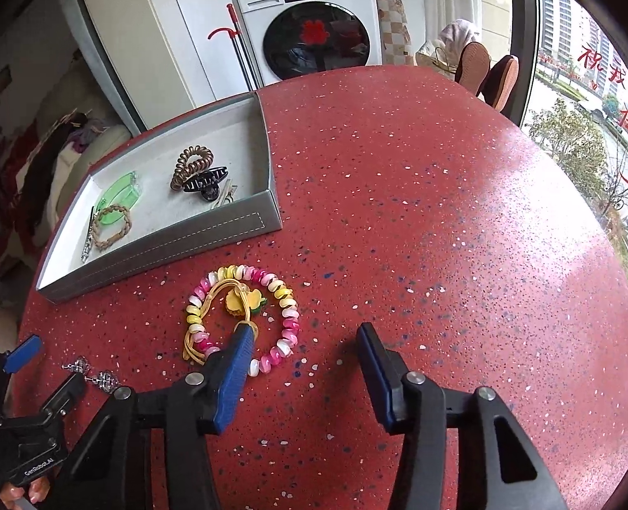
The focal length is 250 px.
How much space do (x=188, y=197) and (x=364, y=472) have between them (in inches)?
9.63

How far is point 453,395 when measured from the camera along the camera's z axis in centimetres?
6.7

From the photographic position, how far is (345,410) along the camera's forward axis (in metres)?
0.106

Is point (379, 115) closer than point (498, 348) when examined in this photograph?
No

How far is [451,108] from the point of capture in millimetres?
252

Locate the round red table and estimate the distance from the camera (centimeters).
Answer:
(434, 190), 17.5 centimeters

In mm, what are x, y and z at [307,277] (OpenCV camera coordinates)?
(-4, 13, 150)

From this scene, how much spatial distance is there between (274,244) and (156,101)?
105.9 cm

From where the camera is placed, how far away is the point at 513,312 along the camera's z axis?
0.115 meters

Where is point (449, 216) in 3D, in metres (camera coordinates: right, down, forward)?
(0.095, -0.028, 0.159)

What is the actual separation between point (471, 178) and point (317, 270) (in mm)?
154

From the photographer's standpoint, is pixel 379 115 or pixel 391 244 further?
pixel 379 115

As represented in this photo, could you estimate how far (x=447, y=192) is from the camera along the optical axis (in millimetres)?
172

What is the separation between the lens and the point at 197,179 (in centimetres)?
19.6

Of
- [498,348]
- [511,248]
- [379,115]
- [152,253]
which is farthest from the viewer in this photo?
[379,115]

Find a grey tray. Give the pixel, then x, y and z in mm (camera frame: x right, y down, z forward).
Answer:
[161,248], at (-107, -6, 156)

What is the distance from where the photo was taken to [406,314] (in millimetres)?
128

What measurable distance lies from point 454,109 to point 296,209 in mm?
258

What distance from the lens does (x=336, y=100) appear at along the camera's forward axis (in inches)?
11.22
